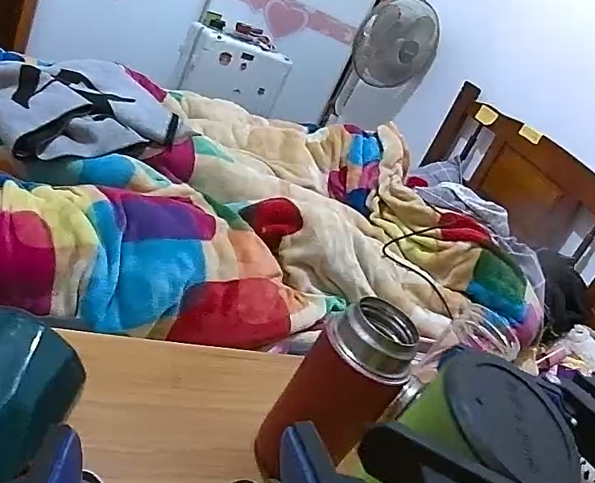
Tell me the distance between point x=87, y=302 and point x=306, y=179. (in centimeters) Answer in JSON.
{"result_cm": 66.0}
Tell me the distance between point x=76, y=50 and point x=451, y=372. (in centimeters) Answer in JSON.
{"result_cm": 216.2}
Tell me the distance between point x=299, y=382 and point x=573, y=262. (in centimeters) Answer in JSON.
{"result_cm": 123.4}
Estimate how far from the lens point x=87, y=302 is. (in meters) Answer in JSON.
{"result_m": 0.483}
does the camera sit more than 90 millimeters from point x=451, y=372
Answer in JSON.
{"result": true}
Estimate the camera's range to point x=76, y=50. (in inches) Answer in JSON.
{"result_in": 73.7}
